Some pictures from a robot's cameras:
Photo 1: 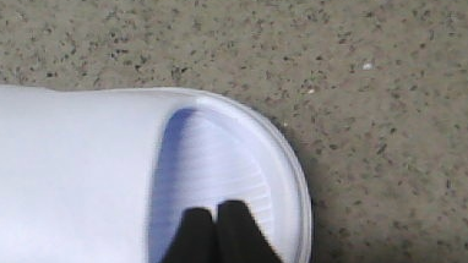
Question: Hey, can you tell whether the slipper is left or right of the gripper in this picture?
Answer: left

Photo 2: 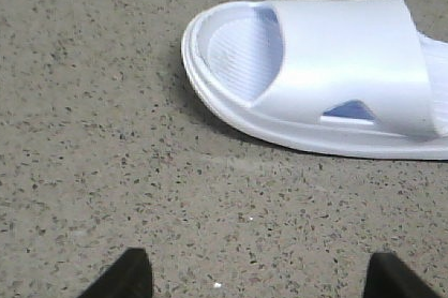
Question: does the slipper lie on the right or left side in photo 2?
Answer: right

